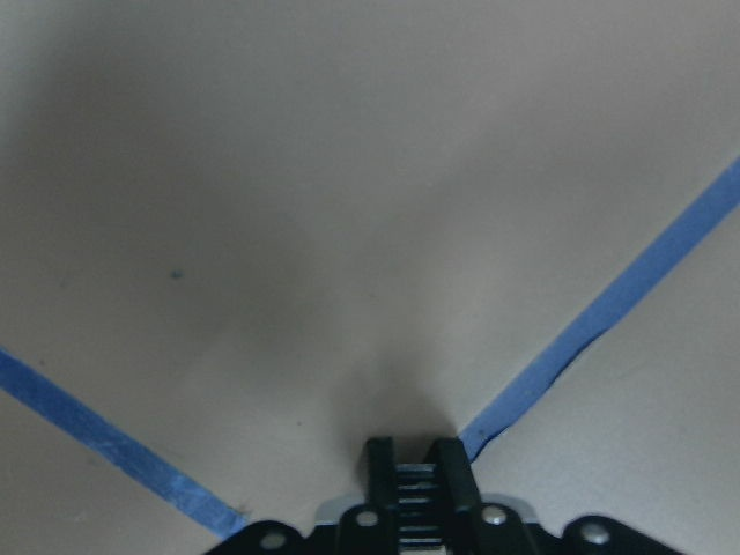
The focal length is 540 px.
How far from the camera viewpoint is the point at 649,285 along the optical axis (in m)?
0.149

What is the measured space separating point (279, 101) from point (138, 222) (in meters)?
0.047

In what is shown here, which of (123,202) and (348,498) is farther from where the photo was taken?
(348,498)

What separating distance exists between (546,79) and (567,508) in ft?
0.412

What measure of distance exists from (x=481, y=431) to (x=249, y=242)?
0.280 ft

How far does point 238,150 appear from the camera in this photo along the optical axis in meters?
0.133

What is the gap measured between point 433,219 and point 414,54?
0.041m

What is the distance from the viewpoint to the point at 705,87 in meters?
0.138

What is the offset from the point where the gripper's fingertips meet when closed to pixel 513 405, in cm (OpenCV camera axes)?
(2.8, -2.1, -0.5)

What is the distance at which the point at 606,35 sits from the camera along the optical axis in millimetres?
133

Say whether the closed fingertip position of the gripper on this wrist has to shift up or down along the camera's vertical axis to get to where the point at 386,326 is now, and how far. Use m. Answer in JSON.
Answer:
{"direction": "up", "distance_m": 0.045}

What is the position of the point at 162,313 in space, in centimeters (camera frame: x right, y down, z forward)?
(-5.6, 0.9, 14.2)

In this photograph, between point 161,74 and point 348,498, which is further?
point 348,498

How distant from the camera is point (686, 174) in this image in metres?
0.143

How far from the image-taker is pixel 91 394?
14.6 centimetres

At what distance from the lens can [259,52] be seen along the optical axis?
0.128m

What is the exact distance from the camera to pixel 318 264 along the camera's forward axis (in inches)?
5.57

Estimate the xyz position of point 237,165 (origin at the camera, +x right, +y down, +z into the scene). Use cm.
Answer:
(-3.4, -2.8, 13.4)

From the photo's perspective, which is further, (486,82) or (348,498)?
(348,498)

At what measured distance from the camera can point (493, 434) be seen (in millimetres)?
157

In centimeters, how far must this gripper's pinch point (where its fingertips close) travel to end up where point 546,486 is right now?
4.0

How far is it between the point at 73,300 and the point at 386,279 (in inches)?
3.22

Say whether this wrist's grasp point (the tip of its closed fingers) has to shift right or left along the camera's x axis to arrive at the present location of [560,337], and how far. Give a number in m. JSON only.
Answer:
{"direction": "right", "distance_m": 0.040}

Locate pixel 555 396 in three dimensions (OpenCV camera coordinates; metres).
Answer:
(0.053, 0.034, 0.156)

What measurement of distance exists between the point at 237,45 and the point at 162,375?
87 mm
